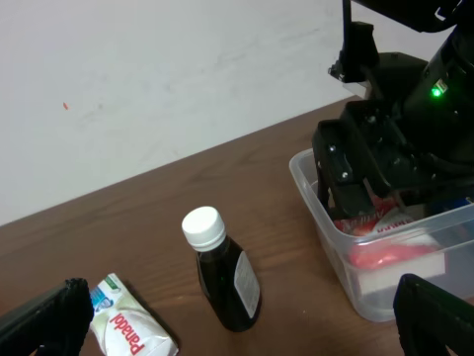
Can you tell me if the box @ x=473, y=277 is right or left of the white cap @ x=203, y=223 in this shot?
Right.
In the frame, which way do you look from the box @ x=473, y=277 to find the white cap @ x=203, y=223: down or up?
Up.
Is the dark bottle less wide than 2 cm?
No.
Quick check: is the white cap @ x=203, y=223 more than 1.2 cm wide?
Yes.
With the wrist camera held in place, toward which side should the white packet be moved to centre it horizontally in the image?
Right.
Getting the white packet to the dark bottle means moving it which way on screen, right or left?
Right.
